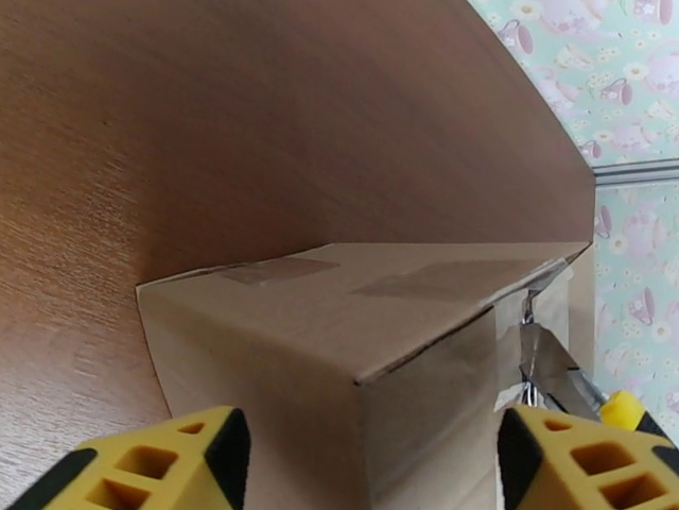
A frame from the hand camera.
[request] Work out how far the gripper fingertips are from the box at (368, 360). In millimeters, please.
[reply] 18 millimeters.
